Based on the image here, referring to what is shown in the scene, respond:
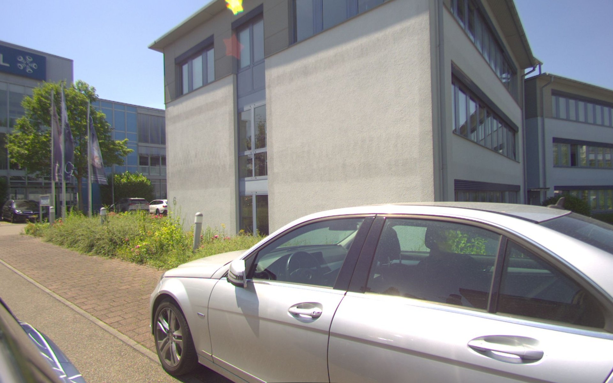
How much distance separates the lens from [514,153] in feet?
58.7

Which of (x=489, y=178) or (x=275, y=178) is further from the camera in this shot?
(x=489, y=178)

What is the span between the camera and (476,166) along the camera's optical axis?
1023cm

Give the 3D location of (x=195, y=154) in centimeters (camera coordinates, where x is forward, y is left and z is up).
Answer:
(1427, 475, 156)

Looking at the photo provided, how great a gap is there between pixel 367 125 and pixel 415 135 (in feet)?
4.37

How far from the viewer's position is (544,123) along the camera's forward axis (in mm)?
20671

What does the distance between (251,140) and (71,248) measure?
7.04 metres

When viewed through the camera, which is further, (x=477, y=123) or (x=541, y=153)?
(x=541, y=153)

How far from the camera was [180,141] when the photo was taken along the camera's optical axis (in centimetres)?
1518

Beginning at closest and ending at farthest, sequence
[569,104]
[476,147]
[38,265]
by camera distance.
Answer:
[38,265] < [476,147] < [569,104]

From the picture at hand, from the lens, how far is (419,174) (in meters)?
7.60

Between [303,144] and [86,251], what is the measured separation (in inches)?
267

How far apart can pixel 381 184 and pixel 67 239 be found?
9.56 metres

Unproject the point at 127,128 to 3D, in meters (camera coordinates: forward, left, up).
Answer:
(35.14, 19.25, 6.61)

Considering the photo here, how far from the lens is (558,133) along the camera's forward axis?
21.5 meters

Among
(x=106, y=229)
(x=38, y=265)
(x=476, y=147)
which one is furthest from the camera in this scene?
(x=476, y=147)

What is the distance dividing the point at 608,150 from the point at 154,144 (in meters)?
42.7

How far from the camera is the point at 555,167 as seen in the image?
21.2m

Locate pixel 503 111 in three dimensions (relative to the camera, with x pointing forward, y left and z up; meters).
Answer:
(14.32, -9.05, 3.46)

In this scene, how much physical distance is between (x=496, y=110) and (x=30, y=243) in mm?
18843

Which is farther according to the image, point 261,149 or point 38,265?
point 261,149

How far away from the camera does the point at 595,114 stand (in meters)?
24.0

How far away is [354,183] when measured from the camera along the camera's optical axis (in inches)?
346
